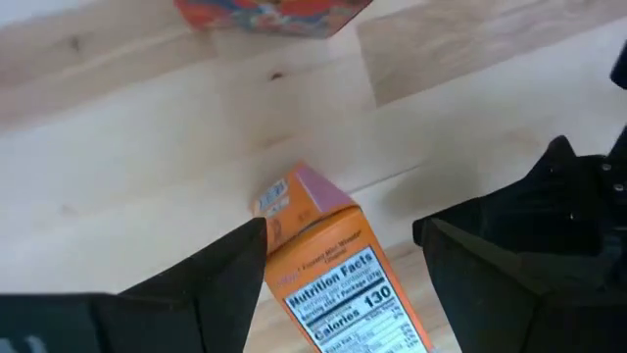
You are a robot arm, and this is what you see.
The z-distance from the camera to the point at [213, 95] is 16 centimeters.
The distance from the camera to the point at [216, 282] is 7 centimeters.
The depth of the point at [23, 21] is 14 centimeters.
